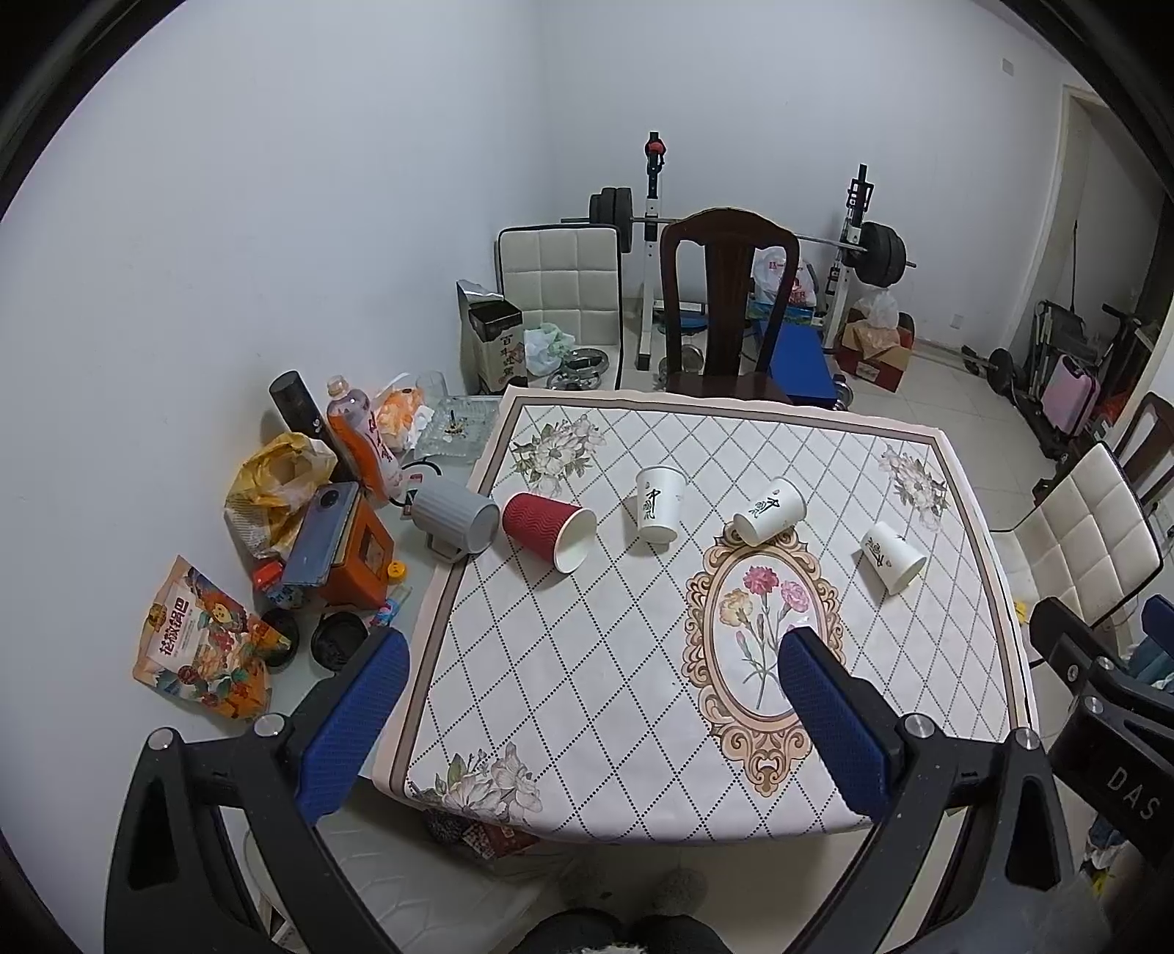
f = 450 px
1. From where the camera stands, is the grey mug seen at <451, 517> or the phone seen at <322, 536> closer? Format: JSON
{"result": "phone"}
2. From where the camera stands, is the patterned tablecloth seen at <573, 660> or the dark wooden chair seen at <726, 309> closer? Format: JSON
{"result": "patterned tablecloth"}
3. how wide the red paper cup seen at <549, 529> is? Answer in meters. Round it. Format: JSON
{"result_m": 0.07}
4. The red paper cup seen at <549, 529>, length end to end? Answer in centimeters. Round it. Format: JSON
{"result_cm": 12}
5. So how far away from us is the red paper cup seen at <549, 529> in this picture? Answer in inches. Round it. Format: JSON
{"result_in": 21}
